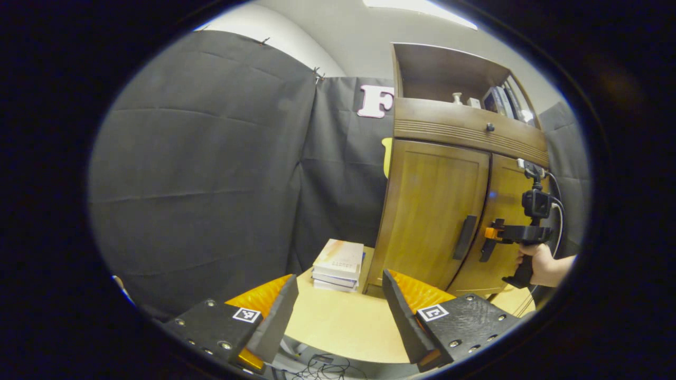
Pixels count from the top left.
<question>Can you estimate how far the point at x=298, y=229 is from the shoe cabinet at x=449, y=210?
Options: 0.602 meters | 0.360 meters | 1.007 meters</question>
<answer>1.007 meters</answer>
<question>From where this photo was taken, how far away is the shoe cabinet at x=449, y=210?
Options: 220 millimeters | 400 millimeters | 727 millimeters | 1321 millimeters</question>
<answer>400 millimeters</answer>
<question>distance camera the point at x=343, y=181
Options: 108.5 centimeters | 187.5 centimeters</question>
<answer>108.5 centimeters</answer>
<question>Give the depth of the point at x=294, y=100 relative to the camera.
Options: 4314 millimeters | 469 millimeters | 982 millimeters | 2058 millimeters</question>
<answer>982 millimeters</answer>
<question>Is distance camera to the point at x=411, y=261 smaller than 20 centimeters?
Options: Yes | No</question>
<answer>No</answer>
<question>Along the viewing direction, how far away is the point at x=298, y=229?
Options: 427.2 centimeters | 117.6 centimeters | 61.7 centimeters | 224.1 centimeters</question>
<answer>117.6 centimeters</answer>
